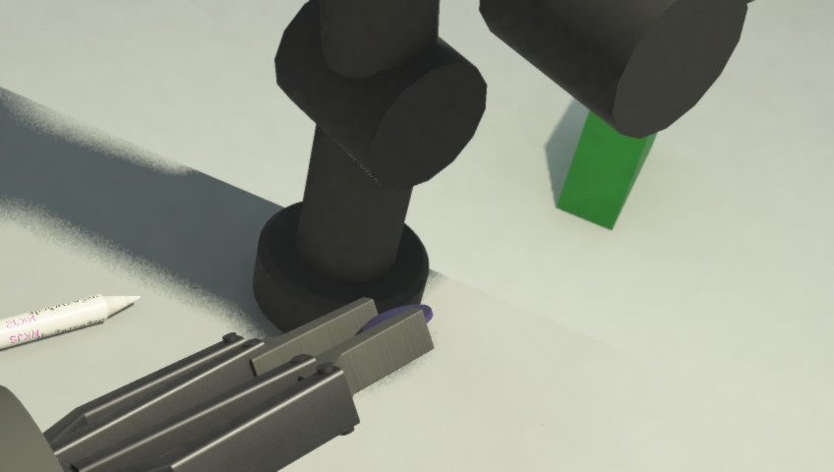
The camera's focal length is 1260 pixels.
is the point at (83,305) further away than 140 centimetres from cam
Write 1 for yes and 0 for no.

0

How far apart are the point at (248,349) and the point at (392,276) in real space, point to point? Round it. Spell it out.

twenty-nine centimetres

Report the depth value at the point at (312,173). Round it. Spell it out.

sixty-two centimetres

